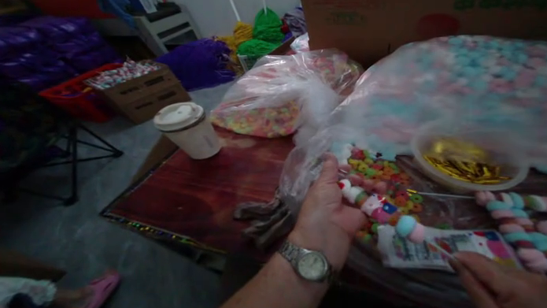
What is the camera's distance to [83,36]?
1.918 metres

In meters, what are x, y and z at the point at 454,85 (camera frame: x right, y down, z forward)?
(0.350, -0.168, 0.420)

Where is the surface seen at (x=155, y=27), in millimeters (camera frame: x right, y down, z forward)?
(-1012, -1412, 2036)

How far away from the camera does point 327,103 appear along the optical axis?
482mm

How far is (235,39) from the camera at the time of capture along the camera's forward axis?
1.913 metres

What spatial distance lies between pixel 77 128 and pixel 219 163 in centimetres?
124.0

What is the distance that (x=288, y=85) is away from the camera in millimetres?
506

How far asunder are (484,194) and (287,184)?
0.292m

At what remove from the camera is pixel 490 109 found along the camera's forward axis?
392mm

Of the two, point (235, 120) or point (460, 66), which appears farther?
point (235, 120)

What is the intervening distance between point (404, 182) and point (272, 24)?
1.883 m

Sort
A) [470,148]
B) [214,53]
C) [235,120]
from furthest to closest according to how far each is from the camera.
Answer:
1. [214,53]
2. [235,120]
3. [470,148]

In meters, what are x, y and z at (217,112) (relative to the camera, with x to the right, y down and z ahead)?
(-0.137, -0.138, 0.643)

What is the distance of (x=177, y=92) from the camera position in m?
1.799

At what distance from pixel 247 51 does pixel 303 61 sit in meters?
1.351

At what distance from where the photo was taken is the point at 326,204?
11.18 inches

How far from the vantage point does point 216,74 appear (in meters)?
1.970

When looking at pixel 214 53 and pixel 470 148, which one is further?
pixel 214 53

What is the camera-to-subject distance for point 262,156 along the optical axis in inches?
21.53

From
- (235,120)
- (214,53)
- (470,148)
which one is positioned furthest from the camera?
(214,53)

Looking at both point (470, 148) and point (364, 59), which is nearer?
point (470, 148)

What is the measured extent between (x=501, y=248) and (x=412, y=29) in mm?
580

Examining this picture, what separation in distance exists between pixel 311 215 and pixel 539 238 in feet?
0.993
